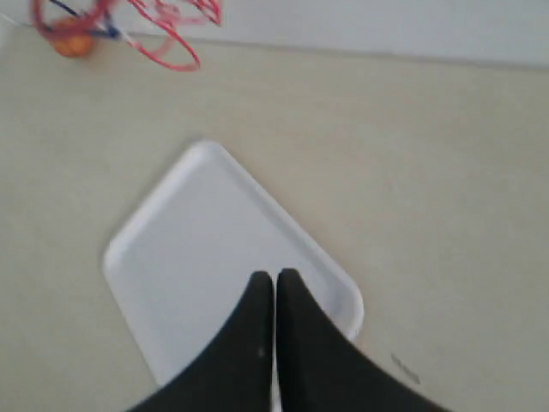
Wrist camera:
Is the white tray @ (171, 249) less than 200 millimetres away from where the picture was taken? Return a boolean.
False

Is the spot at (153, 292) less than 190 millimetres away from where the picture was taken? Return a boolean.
False

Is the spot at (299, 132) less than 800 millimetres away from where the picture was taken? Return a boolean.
True

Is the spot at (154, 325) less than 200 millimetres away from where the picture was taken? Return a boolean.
False

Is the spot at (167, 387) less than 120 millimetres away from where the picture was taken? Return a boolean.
True

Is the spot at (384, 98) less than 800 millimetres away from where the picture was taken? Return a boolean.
True

